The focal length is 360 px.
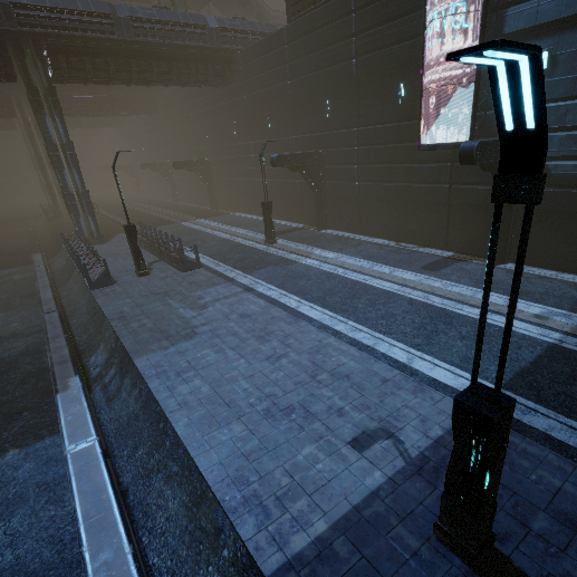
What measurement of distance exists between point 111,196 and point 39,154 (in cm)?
2568

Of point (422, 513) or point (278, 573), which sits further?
point (422, 513)

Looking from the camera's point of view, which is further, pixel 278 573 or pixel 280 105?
pixel 280 105

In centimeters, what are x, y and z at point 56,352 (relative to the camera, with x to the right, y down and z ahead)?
(-770, 217, 1229)

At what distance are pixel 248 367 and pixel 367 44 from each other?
56.7 ft

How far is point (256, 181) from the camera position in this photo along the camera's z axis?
30.9 m

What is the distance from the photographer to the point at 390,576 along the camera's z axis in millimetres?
4347

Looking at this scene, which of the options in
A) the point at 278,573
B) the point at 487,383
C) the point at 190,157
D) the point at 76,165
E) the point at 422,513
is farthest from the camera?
the point at 190,157

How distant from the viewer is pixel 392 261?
16.7 meters

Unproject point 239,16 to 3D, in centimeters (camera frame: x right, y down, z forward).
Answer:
(-534, -3037, 4288)

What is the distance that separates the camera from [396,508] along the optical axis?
17.1 ft

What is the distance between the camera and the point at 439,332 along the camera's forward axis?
10.1m

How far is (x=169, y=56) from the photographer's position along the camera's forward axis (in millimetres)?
26001

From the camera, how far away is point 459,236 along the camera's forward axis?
1679 centimetres

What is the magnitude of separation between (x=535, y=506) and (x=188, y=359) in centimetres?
846

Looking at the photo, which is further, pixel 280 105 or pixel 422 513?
pixel 280 105

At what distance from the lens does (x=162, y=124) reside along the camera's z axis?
45453 millimetres

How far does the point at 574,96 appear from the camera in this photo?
1220 centimetres

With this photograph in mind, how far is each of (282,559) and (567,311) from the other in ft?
35.5

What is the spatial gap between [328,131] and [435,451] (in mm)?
20770

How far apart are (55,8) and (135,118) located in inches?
1330

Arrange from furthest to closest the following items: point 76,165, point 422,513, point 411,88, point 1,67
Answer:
1. point 76,165
2. point 1,67
3. point 411,88
4. point 422,513

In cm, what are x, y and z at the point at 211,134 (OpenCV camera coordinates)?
(-722, -1453, 3575)
